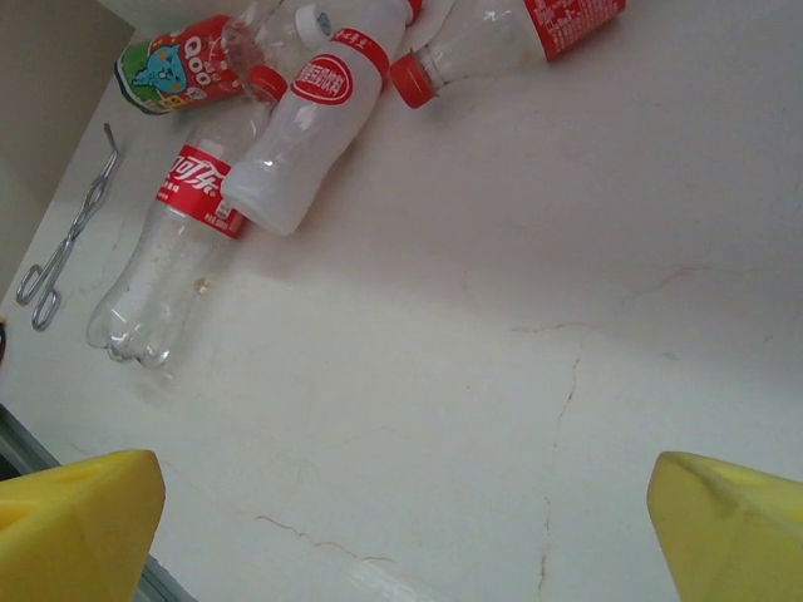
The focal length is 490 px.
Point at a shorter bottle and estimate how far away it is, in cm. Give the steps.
Pixel: (138, 320)
Endpoints: (118, 360), (275, 71)
Span in the image = √((275 - 118)² + (360 - 71)²) = 329 px
True span ≈ 24.3 cm
Distance = focal length × true span / span in the image = 490 × 24.3 / 329 = 36.2 cm
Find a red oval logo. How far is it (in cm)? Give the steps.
Pixel: (324, 82)
Endpoints: (302, 68), (352, 93)
Span in the image = √((352 - 302)² + (93 - 68)²) = 56 px
True span ≈ 3.7 cm
Distance = focal length × true span / span in the image = 490 × 3.7 / 56 = 32.4 cm
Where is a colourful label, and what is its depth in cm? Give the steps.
Pixel: (191, 188)
Endpoints: (195, 219), (224, 163)
Span in the image = √((224 - 195)² + (219 - 163)²) = 63 px
True span ≈ 4.5 cm
Distance = focal length × true span / span in the image = 490 × 4.5 / 63 = 35.0 cm
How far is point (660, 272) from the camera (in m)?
0.224
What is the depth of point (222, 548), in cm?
30.3
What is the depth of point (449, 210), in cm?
29.5
